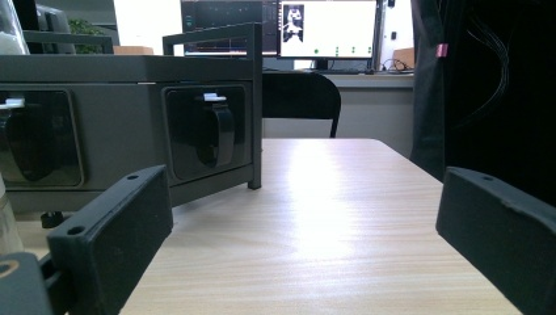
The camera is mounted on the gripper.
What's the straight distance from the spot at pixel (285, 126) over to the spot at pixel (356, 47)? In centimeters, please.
approximately 77.1 cm

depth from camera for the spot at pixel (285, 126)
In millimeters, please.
approximately 1433 mm

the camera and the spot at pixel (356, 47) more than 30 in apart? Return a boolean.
true

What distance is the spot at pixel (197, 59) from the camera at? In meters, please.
approximately 0.165 m

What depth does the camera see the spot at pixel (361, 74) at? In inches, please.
approximately 63.6 in

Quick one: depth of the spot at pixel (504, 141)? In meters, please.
approximately 1.176 m

